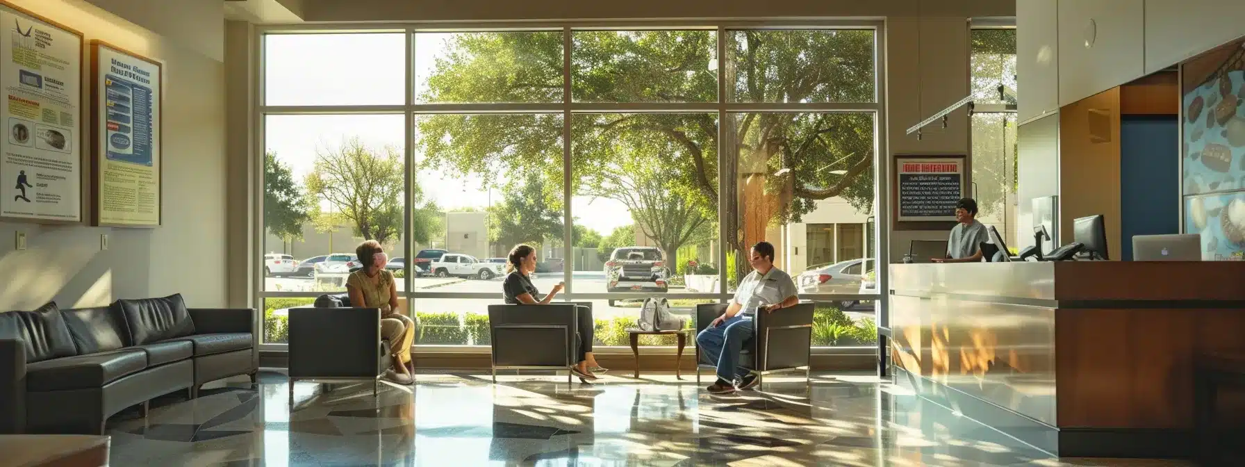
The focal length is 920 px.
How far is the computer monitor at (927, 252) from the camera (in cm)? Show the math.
Endpoints: (907, 253), (946, 253)
Actual size ≈ 36.6 cm
Size in pixels = 946 − 907 = 39 px
Depth = focal length × actual size ÷ size in pixels = 920 × 36.6 ÷ 39 = 863.4 cm
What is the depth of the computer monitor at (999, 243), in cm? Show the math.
Endpoints: (994, 225), (997, 261)
Actual size ≈ 24.4 cm
Size in pixels = √((997 − 994)² + (261 − 225)²) = 36 px
Depth = focal length × actual size ÷ size in pixels = 920 × 24.4 ÷ 36 = 623.6 cm
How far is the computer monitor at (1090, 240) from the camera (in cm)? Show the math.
Endpoints: (1090, 215), (1090, 259)
Actual size ≈ 26.2 cm
Size in pixels = 259 − 215 = 44 px
Depth = focal length × actual size ÷ size in pixels = 920 × 26.2 ÷ 44 = 547.8 cm
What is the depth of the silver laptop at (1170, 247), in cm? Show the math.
Endpoints: (1132, 247), (1201, 247)
Actual size ≈ 38.8 cm
Size in pixels = 1201 − 1132 = 69 px
Depth = focal length × actual size ÷ size in pixels = 920 × 38.8 ÷ 69 = 517.3 cm
